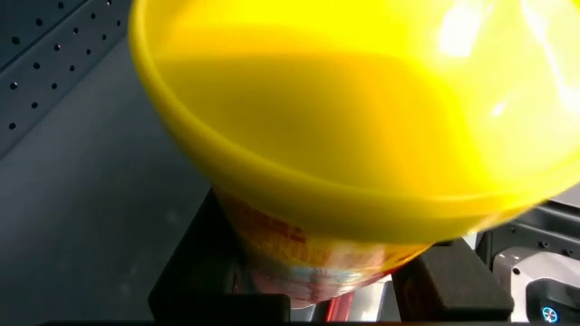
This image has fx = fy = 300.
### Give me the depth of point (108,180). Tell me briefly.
The z-distance from the camera to point (108,180) is 24.4 centimeters.

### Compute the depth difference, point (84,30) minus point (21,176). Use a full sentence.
The front-to-back separation from point (21,176) back to point (84,30) is 4.9 centimeters.

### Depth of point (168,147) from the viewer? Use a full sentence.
The estimated depth of point (168,147) from the camera is 26.3 centimeters.

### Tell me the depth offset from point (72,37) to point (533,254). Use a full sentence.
The depth offset of point (533,254) relative to point (72,37) is 6.1 centimeters.

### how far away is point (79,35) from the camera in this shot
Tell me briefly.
By my estimate, point (79,35) is 28.5 centimeters from the camera.

